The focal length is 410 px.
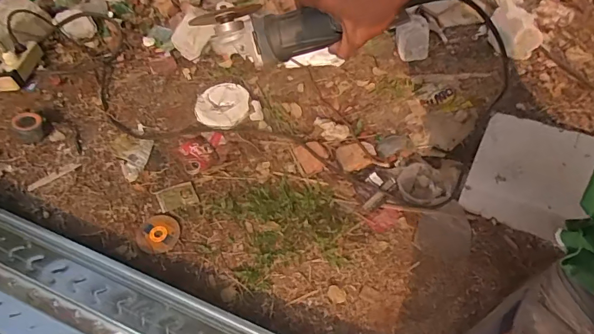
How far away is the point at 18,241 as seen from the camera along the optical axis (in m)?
0.72

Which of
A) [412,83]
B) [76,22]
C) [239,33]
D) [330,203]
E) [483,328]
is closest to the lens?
[239,33]

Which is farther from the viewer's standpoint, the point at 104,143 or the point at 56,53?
the point at 56,53

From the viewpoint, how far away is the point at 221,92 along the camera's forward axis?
3.322ft

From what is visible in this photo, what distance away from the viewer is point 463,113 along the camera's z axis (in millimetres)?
965

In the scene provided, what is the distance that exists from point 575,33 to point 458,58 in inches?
13.34

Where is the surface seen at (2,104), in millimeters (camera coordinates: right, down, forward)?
(-675, -144, 953)

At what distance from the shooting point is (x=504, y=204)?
29.92 inches

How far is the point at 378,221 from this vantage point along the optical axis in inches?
32.51

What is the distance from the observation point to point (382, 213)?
0.83m

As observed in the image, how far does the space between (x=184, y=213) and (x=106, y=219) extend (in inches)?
5.68

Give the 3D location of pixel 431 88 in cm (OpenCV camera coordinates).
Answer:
(32.6, -19.1, 100.6)

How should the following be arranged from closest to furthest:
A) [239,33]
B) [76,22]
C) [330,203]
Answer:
[239,33], [330,203], [76,22]

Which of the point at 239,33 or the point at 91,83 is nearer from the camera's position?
the point at 239,33

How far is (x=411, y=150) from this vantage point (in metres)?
0.93

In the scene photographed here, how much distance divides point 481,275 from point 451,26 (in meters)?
0.70

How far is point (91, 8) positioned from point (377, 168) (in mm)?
914

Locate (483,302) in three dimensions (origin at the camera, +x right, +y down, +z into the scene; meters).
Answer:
(0.321, 0.233, 0.716)

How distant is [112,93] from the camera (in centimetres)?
102.3

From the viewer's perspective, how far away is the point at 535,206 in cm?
72.7

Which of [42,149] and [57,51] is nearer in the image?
[42,149]

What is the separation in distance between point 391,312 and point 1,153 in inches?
33.69

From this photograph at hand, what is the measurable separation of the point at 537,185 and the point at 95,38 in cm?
112.6
